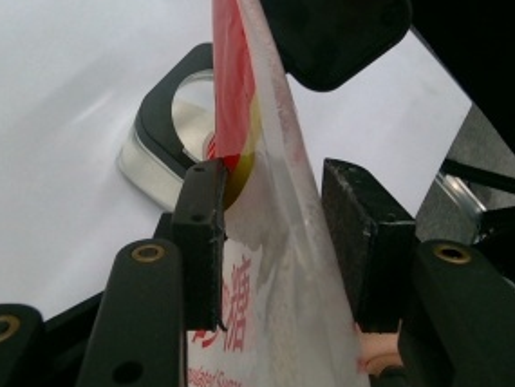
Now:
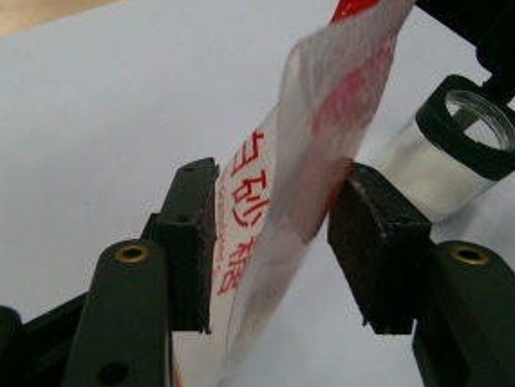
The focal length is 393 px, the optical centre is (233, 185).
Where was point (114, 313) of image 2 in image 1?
on the gripper
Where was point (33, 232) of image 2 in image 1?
out of view
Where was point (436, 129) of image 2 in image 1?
[151, 143]
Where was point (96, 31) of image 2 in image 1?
out of view
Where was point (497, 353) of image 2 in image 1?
on the gripper
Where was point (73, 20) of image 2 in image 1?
out of view
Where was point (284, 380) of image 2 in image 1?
out of view
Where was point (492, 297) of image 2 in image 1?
on the gripper
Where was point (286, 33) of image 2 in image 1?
out of view
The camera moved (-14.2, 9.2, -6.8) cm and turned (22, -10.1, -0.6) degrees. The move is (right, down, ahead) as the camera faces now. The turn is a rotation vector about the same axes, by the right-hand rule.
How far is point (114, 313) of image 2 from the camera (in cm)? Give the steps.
Same point in image 1: it moves with the camera, so can't triangulate
Depth by eye ≈ 6.0 cm
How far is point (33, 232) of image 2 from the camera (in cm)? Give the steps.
Same point in image 1: out of view, so can't triangulate
Depth by eye ≈ 22.8 cm
